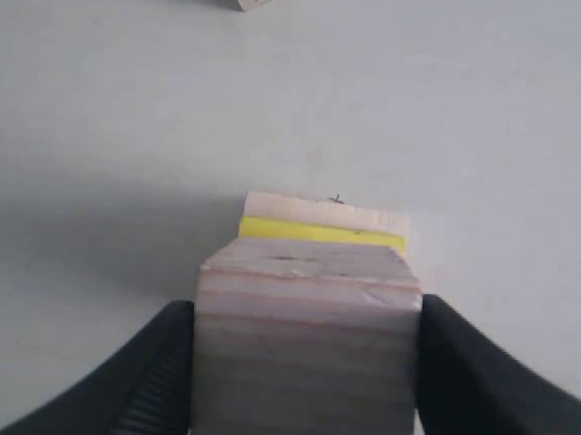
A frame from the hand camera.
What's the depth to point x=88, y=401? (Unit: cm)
7.8 cm

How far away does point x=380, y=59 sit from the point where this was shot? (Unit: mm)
315 mm

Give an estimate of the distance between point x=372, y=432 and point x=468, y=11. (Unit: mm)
276 mm

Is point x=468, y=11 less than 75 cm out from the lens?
yes

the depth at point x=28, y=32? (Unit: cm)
33.9 cm

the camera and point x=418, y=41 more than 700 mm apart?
no

